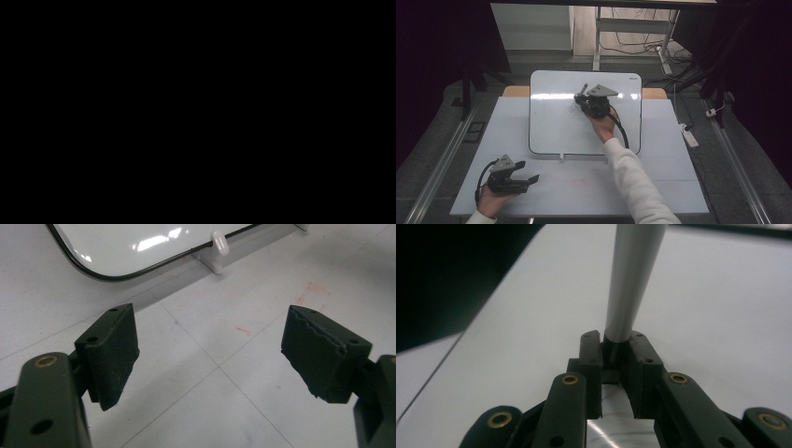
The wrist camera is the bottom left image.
| estimated depth of the white clip @ x=219, y=242 | 179 mm |
| 3D dist the surface at x=104, y=425 to the white clip @ x=219, y=242 | 166 mm |
| the surface at x=209, y=308 camera depth | 181 mm |
